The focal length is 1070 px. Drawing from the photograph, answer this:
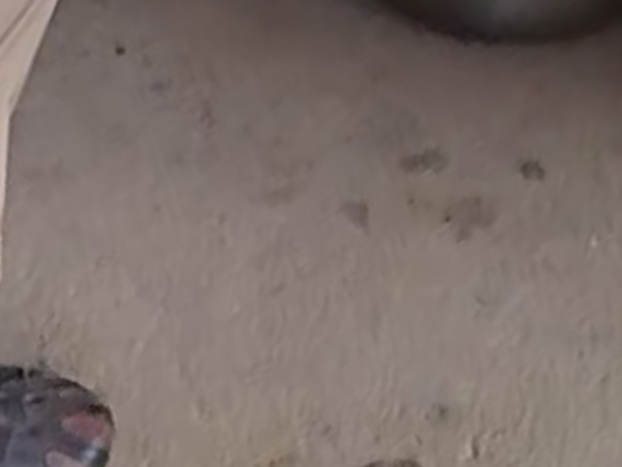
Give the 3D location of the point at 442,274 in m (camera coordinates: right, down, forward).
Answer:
(0.091, 0.028, 0.740)

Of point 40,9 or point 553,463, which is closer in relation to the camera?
point 40,9

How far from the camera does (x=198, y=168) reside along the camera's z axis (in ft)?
2.67

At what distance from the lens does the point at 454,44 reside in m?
1.02

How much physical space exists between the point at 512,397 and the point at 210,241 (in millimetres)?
236

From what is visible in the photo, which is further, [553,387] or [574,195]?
[574,195]

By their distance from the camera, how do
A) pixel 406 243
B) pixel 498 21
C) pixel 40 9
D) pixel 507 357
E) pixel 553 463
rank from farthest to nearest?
pixel 498 21 > pixel 406 243 > pixel 507 357 > pixel 553 463 > pixel 40 9

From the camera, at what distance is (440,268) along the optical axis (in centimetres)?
74.5

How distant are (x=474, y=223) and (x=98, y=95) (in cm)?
34.1

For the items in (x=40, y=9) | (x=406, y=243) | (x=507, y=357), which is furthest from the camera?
(x=406, y=243)

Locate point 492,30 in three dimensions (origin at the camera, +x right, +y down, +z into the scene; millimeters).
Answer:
(178, -199, 1035)

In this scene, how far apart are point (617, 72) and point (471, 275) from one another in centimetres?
34.8

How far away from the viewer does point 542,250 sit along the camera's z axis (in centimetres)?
75.7

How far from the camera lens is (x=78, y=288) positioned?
0.71 m

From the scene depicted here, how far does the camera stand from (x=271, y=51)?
97.8cm

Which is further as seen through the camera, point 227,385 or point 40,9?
point 227,385

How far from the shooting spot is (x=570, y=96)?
91.5cm

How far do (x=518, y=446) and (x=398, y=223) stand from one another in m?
0.22

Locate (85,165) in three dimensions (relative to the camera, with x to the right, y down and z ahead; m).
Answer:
(-0.175, -0.053, 0.831)

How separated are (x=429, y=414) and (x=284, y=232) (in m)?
0.19

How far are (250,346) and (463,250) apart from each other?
0.599 ft

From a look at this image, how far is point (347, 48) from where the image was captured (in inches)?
39.37

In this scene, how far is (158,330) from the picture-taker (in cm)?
68.1
